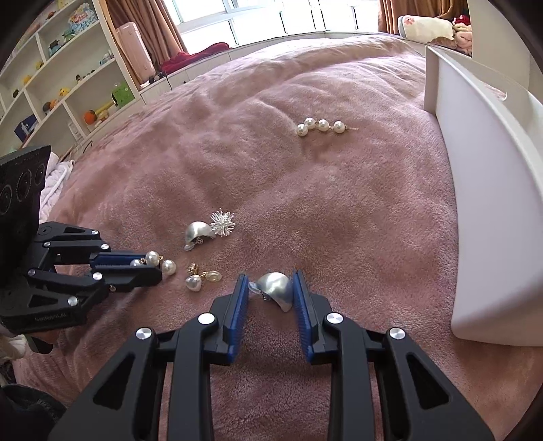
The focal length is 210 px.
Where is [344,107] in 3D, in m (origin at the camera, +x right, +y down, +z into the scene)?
(0.084, -0.134, 0.199)

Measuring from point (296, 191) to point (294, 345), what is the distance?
4.21 inches

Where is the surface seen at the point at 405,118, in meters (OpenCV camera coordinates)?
(0.152, -0.121, 0.177)

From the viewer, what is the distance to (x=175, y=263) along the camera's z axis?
14.6 cm

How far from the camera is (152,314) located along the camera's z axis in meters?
0.125

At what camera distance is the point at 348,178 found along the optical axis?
0.149m

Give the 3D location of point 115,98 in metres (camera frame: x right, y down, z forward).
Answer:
(-0.805, -0.659, 0.696)

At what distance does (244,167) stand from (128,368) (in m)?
0.171

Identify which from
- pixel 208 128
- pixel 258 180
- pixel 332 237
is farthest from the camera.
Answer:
pixel 208 128

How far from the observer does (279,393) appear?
88mm

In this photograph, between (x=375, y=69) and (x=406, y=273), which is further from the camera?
(x=375, y=69)

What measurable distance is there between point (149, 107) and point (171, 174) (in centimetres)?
72.7

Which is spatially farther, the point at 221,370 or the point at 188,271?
the point at 188,271

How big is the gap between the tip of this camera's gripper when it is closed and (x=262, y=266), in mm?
13

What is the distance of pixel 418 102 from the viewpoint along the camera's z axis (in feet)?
0.687

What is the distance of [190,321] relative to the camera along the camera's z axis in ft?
0.243

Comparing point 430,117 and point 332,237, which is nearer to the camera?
point 332,237

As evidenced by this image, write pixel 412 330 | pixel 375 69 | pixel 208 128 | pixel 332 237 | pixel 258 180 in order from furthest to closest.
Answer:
pixel 375 69 → pixel 208 128 → pixel 258 180 → pixel 332 237 → pixel 412 330

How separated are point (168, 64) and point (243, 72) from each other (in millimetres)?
1409

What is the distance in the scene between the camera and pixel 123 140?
46.5 centimetres

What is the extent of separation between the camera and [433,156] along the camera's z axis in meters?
0.144

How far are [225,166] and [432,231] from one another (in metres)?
0.180

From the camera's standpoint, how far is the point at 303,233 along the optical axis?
0.446 ft

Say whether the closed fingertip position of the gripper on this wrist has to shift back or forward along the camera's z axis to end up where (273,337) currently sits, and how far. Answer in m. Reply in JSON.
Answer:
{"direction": "back", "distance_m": 0.023}

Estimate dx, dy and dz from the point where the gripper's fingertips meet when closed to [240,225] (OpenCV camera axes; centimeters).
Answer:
(-2.4, -3.6, 2.3)

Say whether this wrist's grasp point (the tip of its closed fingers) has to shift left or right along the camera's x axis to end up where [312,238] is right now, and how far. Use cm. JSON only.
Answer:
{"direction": "right", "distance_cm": 2.5}

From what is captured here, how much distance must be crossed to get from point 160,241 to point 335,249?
0.137m
